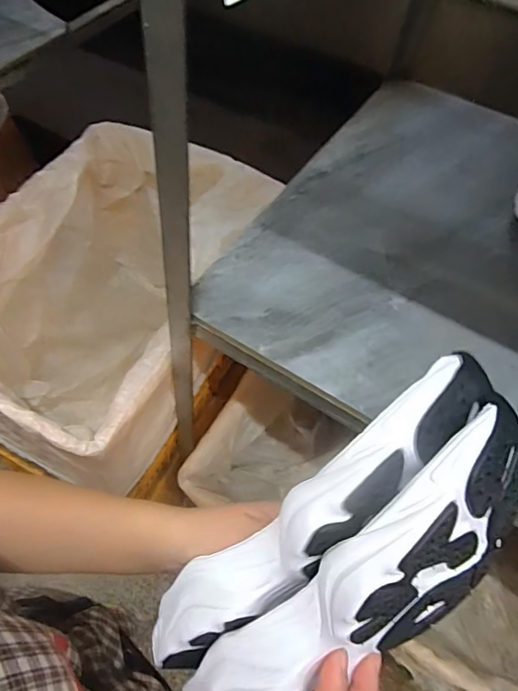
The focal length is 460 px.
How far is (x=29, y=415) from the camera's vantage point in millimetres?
614

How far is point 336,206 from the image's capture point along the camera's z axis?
0.712 metres

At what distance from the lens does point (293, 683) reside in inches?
8.96

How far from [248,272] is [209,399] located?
1.869ft

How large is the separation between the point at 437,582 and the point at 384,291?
437mm

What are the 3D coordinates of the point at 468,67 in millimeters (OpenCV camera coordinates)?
(433, -582, 1165)

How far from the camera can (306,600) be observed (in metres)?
0.234

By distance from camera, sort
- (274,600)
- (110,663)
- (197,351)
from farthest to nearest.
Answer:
(197,351)
(110,663)
(274,600)

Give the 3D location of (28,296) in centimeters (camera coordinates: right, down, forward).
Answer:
(-52.4, -10.7, 99.8)

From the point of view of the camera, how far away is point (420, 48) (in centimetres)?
102.3

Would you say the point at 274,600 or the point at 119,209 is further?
the point at 119,209

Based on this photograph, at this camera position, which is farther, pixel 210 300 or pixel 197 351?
pixel 197 351

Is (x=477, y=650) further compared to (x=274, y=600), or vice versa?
(x=477, y=650)

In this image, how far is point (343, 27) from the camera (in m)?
1.784

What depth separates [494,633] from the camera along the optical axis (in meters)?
1.073

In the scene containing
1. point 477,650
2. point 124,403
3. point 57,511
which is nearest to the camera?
point 57,511

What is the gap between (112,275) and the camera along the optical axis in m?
1.286

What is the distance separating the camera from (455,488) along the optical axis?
203 millimetres

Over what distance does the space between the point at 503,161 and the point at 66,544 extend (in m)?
0.815

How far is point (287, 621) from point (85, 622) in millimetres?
273

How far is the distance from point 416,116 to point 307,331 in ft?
1.659

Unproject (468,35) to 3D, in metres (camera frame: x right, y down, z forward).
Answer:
(0.386, -0.581, 1.051)

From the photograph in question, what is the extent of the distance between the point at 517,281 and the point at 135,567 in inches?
23.60
